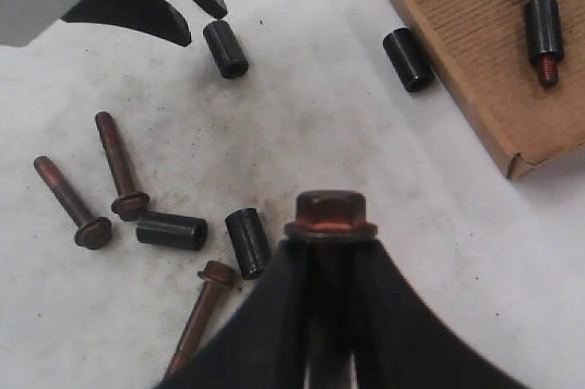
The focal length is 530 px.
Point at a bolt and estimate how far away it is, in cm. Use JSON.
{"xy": [331, 216], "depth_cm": 11.1}
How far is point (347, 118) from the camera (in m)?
0.31
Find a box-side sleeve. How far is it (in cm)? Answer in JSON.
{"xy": [407, 60], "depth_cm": 29.9}
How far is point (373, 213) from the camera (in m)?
0.29
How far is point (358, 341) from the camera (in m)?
0.10
